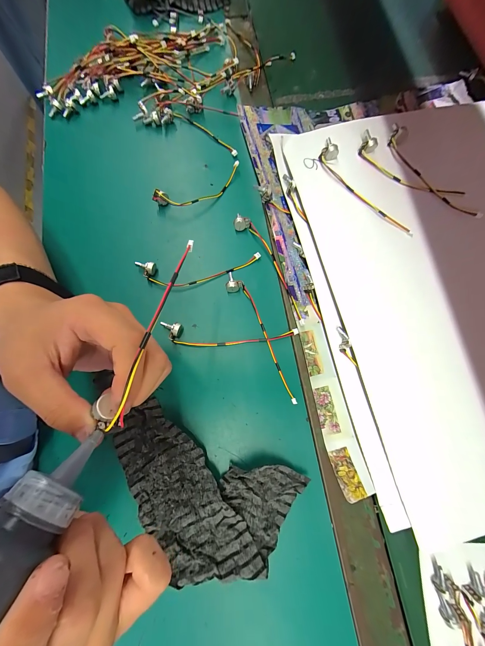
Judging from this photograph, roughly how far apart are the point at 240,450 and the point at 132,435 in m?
0.122

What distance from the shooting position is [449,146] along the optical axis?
321 mm

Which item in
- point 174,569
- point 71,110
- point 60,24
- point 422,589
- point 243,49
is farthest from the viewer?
point 60,24

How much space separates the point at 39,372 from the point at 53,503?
0.240ft

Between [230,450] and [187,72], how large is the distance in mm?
569

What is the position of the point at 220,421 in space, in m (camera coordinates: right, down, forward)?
(-0.026, 0.115, 0.282)

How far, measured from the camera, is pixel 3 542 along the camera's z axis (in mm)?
91

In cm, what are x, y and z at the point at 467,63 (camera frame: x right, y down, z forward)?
(38.8, -44.8, 41.2)

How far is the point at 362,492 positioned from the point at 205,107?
1.825 feet

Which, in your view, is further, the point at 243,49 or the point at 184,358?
the point at 243,49

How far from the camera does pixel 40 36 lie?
2.109 ft

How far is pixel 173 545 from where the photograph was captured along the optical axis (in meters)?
0.238

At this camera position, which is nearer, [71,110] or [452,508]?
[452,508]

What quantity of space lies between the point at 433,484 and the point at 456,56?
27.26 inches

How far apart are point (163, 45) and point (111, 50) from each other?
8.1 centimetres

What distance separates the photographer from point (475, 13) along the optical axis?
0.392 m

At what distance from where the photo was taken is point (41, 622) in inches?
3.24

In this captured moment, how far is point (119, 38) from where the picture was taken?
37.6 cm

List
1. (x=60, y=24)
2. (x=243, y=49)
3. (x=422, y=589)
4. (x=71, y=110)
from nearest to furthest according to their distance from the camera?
(x=422, y=589), (x=71, y=110), (x=243, y=49), (x=60, y=24)

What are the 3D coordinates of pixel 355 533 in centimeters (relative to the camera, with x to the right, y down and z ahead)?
(11.9, 22.2, 25.3)

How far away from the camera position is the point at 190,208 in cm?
32.9

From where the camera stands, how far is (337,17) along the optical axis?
0.575 meters
